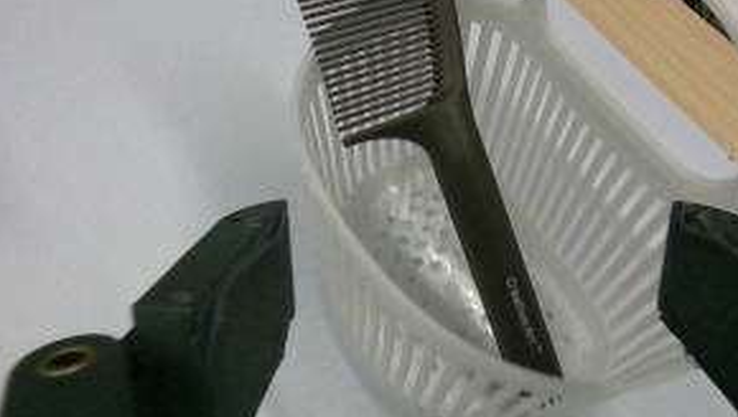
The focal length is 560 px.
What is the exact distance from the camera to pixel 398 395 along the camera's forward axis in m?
0.207

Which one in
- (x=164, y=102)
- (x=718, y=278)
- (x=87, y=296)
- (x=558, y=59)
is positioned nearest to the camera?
(x=718, y=278)

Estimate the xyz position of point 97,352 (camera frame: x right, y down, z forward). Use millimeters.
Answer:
(-31, 17, 68)

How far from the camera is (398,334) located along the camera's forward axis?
155 millimetres

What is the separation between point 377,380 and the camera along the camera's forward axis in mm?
210

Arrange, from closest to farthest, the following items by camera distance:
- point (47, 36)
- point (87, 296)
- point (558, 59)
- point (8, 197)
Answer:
point (558, 59) < point (87, 296) < point (8, 197) < point (47, 36)

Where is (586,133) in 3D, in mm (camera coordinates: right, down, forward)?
(72, -25, 177)

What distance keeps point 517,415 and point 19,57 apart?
0.953ft

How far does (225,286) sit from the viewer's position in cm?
7.2

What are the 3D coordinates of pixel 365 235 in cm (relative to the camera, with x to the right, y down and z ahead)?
(-0.1, 1.1, 23.6)

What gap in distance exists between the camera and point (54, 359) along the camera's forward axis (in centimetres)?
6.8

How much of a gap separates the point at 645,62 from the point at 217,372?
1.049ft

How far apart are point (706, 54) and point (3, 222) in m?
0.383

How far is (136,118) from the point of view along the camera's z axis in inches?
10.86

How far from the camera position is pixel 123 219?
0.811 feet

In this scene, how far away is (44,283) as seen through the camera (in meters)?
0.233

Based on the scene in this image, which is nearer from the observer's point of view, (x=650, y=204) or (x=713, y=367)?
(x=713, y=367)

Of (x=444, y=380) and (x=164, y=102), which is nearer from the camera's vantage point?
(x=444, y=380)

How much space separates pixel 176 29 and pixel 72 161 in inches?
3.62

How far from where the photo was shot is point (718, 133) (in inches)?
11.32

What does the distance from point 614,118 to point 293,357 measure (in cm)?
14.4

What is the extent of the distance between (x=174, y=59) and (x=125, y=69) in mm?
23
